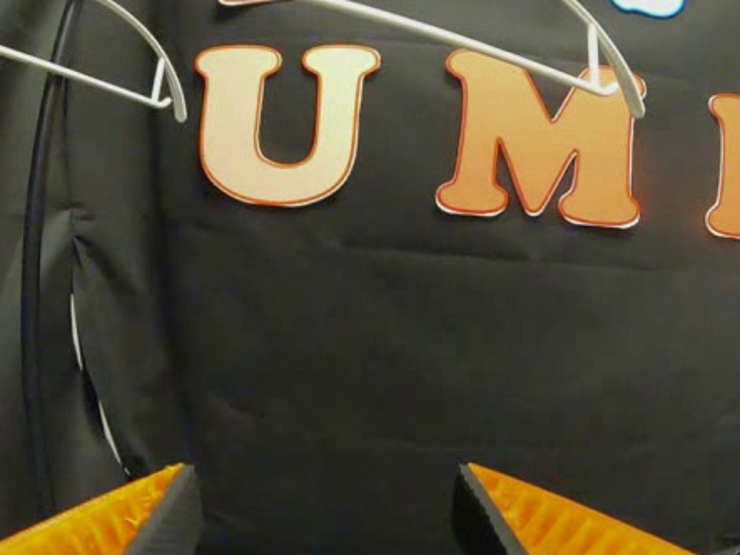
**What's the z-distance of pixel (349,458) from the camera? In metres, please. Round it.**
Looks like 0.94 m.

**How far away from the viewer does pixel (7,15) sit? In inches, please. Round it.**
I'd estimate 25 in.

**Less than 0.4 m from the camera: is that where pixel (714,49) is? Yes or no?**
No.

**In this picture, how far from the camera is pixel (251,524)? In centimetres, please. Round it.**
100 cm.

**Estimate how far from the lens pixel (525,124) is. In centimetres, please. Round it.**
Around 82 cm.

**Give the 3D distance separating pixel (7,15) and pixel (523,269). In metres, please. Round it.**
Around 1.00 m.

